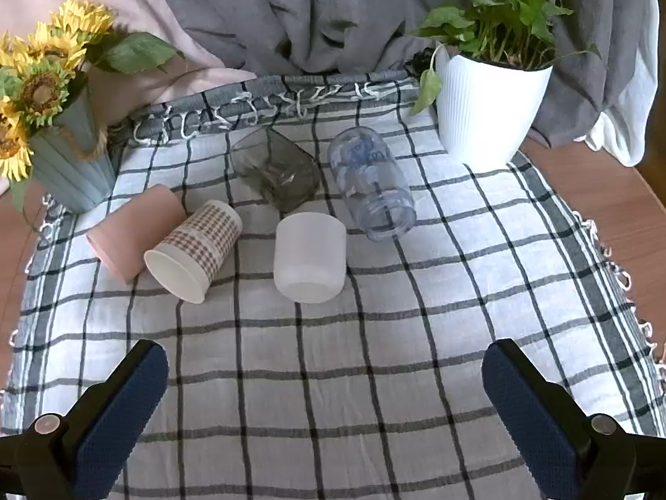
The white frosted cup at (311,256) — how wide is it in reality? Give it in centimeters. 6.4cm
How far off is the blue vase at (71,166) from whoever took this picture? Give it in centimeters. 40.8cm
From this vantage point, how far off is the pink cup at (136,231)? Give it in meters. 0.369m
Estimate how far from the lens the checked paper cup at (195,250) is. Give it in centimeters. 34.1cm
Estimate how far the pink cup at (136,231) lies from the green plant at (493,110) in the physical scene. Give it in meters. 0.403m
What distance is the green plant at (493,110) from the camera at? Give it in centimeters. 37.2cm
